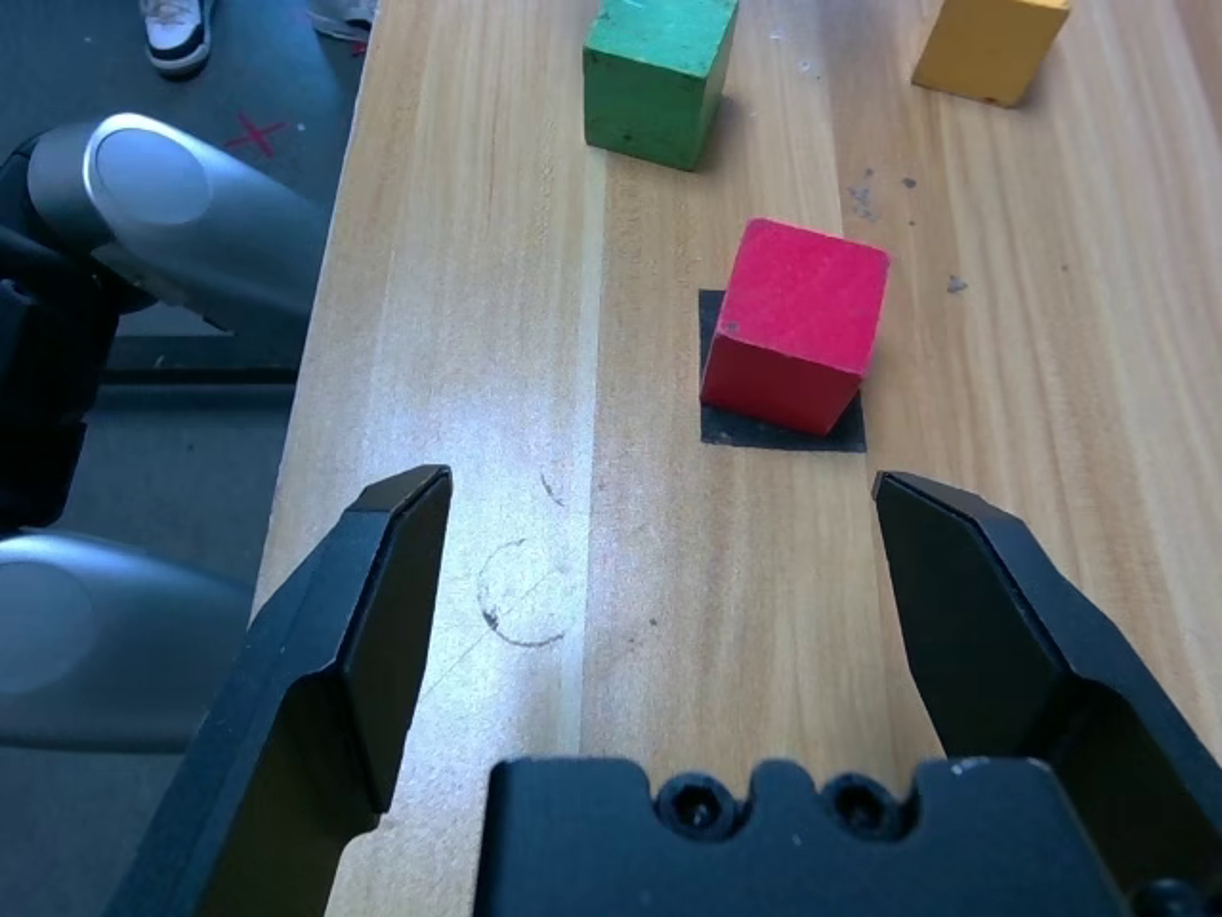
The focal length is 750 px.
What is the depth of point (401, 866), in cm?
18.4
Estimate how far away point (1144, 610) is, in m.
0.206
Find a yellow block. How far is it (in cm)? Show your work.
Position in the image: (986, 46)
Edges: (931, 28), (1043, 54)
Size in pixels = √((1043 - 931)² + (54 - 28)²) = 115 px
True size ≈ 4.0 cm
Distance from the camera = focal length × true size / size in pixels = 750 × 4.0 / 115 = 26.1 cm
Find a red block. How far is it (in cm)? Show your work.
Position in the image: (791, 348)
Edges: (772, 420), (821, 236)
Size in pixels = √((821 - 772)² + (420 - 236)²) = 190 px
True size ≈ 5.4 cm
Distance from the camera = focal length × true size / size in pixels = 750 × 5.4 / 190 = 21.3 cm
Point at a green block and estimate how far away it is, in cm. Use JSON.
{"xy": [655, 56], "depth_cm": 23.6}
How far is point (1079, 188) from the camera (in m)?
0.265
